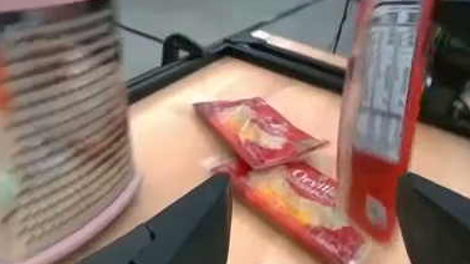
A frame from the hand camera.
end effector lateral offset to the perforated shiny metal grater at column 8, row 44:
15.6 cm left
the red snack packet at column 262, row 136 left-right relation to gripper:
left
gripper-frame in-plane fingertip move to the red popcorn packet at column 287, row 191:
0.1 cm right / 14.9 cm down
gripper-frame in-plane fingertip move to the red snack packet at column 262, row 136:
2.6 cm left / 12.5 cm down
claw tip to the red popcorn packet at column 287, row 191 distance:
29.3 cm
